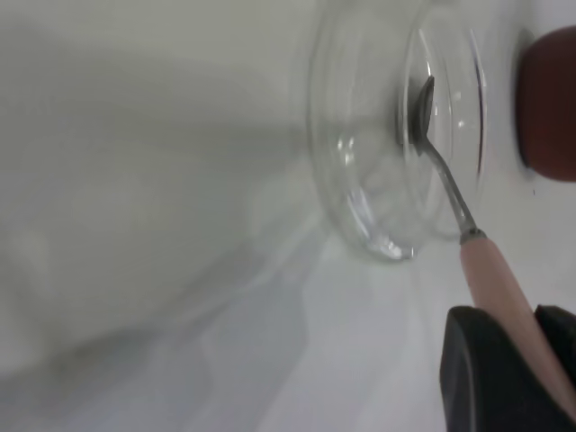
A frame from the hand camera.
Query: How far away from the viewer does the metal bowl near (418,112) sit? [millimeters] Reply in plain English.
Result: From where the picture was taken, the metal bowl near (418,112) is about 210 millimeters away.
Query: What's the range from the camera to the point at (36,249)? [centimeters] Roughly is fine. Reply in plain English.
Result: The point at (36,249) appears at a camera distance of 10 centimeters.
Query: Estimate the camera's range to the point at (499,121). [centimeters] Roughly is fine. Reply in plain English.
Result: The point at (499,121) lies at roughly 31 centimeters from the camera.
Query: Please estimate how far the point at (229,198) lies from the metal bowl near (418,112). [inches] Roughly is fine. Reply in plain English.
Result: As the crow flies, the point at (229,198) to the metal bowl near (418,112) is 4 inches.
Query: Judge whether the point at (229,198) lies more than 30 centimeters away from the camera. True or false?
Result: False.
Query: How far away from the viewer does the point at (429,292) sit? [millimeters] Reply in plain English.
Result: The range from the camera to the point at (429,292) is 243 millimeters.
